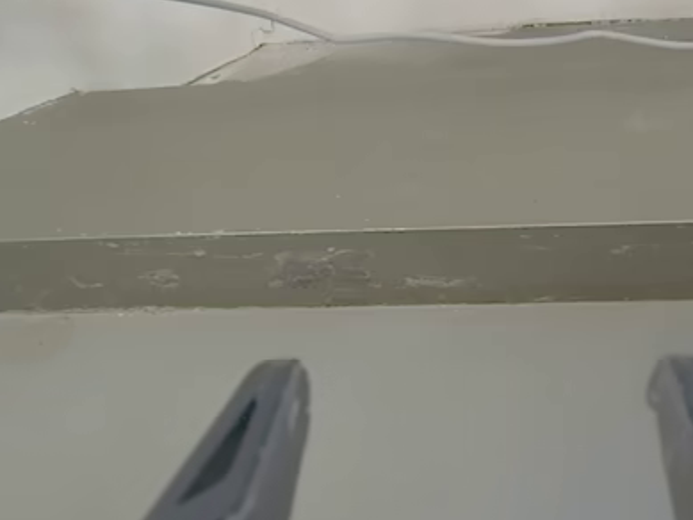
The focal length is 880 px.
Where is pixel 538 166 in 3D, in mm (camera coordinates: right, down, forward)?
(154, -73, 681)

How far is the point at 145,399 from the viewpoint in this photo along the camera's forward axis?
676mm

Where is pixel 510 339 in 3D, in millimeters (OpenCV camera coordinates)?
(124, 60, 638)

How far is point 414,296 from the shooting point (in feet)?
2.242

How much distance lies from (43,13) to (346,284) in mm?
446

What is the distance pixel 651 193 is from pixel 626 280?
0.067 m

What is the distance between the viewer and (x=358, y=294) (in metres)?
0.696

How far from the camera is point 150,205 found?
29.39 inches

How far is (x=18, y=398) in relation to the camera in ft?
2.321

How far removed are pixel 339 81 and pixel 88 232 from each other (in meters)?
0.285

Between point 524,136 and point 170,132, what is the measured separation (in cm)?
33.5

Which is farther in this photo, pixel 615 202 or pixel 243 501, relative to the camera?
pixel 615 202

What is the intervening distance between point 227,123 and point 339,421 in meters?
0.344

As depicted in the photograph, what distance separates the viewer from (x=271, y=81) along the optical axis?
0.896 m

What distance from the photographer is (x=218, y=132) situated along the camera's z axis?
0.828 metres

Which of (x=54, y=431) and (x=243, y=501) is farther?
(x=54, y=431)

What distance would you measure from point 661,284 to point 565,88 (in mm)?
226

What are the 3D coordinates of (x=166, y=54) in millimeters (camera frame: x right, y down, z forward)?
(-189, -220, 986)

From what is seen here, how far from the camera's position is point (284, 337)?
695mm

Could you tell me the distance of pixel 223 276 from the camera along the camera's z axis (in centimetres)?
71.7
